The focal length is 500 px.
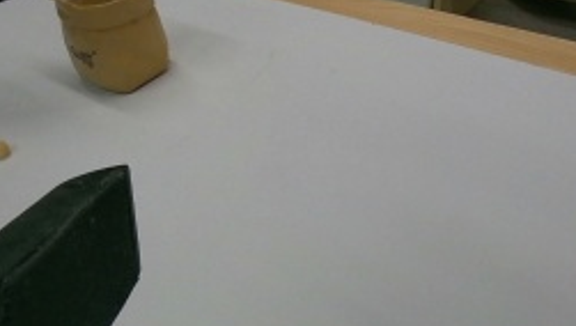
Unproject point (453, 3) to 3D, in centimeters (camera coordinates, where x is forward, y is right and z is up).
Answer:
(160.4, 54.6, 52.6)

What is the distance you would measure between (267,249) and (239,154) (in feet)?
0.278

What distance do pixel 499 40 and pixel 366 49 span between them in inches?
5.38

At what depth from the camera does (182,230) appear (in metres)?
0.295

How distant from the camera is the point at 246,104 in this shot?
387mm

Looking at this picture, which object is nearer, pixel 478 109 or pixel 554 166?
pixel 554 166

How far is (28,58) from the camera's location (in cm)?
47.8

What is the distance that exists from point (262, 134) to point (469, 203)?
0.487 ft

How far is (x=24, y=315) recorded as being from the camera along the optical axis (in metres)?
0.064

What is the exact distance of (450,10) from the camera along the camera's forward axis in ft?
5.297

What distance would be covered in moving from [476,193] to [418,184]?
0.034 meters

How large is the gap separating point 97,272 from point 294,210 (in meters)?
0.221

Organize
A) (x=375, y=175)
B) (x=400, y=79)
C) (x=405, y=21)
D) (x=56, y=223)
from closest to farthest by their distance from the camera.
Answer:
(x=56, y=223) < (x=375, y=175) < (x=400, y=79) < (x=405, y=21)

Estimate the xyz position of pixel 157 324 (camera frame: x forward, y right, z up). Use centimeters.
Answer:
(25.0, -6.4, -8.0)

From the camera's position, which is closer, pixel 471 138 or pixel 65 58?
pixel 471 138

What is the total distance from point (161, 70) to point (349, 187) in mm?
207

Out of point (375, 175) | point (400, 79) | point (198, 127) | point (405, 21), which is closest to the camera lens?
point (375, 175)

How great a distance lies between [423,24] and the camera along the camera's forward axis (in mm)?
499

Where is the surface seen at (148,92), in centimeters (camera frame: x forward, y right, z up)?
(41.3, -11.3, 5.7)

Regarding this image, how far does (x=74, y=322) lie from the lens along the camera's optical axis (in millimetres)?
75

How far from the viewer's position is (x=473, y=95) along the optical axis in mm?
370

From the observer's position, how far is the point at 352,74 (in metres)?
0.405

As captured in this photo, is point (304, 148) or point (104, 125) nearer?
point (304, 148)
